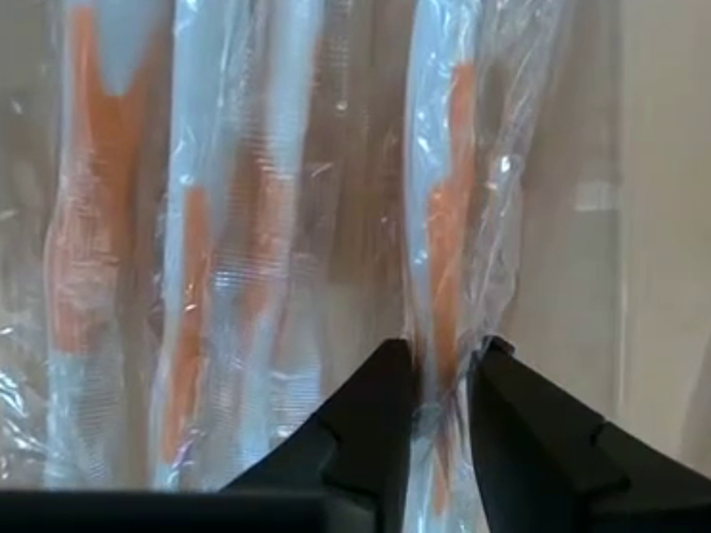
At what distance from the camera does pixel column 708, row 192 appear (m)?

roughly 0.130 m

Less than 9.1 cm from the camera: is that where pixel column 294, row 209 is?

no

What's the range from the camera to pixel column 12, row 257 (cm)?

roughly 11.4 cm

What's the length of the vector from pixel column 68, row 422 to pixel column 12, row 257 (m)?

roughly 0.036 m

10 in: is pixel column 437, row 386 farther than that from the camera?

no

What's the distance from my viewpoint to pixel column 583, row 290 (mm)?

roughly 136 mm

